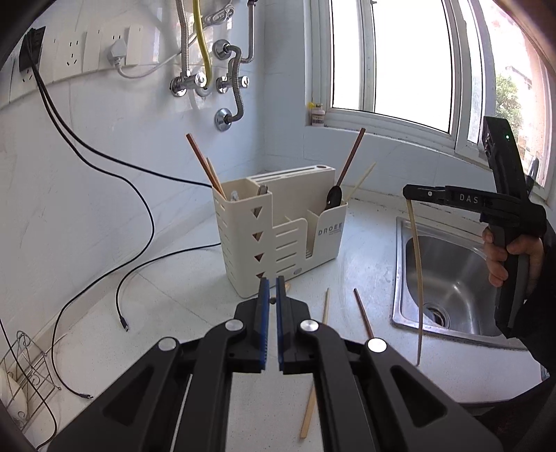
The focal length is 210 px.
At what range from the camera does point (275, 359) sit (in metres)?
0.249

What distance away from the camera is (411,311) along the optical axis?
30.1 centimetres

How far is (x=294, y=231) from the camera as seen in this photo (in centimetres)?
31.6

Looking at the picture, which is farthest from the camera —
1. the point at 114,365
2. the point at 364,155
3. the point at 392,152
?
the point at 364,155

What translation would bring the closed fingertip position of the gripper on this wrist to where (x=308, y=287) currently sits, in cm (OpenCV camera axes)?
(5.9, 5.9, 22.8)

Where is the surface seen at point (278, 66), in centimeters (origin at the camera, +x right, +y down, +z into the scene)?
(1.5, -55.4, 54.9)

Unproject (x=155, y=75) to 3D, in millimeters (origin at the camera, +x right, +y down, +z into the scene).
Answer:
(-236, -313, 286)

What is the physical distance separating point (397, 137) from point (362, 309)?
1.829 ft

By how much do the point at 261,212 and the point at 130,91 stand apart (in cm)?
34.0

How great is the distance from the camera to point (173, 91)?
13.38 inches

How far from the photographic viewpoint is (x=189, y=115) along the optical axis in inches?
16.18

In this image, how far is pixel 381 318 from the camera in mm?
291

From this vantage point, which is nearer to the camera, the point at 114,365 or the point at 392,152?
the point at 114,365

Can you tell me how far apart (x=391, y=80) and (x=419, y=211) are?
0.462m

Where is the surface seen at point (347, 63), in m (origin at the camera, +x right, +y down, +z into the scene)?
(0.253, -0.584, 0.527)

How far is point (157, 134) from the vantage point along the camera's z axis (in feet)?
1.163

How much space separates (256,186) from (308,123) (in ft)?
1.577

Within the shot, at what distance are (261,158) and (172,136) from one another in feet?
1.318

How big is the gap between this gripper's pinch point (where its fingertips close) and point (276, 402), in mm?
181

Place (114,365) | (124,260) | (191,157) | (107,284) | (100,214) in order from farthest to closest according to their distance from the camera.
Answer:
(191,157) > (124,260) > (107,284) > (100,214) > (114,365)

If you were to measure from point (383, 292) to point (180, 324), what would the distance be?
0.347 metres

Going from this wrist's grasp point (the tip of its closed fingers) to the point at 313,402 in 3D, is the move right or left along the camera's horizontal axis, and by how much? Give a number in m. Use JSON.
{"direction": "right", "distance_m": 0.048}

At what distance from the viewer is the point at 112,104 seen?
240mm

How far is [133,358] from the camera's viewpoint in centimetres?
22.5

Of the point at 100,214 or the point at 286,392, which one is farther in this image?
the point at 100,214

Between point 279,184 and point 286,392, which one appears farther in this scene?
point 279,184

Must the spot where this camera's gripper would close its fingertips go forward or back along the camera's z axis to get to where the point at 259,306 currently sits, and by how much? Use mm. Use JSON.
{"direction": "back", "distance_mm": 39}
